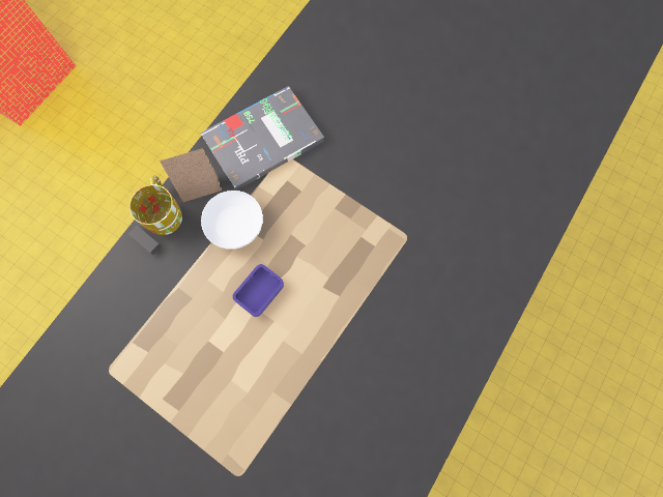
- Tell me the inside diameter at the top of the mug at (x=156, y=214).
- 78mm
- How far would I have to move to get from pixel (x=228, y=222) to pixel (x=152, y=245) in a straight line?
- 155mm
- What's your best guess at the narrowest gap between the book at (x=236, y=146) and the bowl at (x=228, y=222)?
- 18mm
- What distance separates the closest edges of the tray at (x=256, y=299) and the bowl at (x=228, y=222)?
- 45mm
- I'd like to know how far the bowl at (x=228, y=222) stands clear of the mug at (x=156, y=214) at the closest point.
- 47mm
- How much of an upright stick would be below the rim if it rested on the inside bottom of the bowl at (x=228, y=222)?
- 31mm
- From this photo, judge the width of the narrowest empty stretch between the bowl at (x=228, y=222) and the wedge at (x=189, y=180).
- 29mm
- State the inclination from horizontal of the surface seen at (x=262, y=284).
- 0 degrees
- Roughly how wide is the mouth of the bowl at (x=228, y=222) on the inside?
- 119mm
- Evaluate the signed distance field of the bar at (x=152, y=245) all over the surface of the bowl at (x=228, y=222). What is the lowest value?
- 94mm
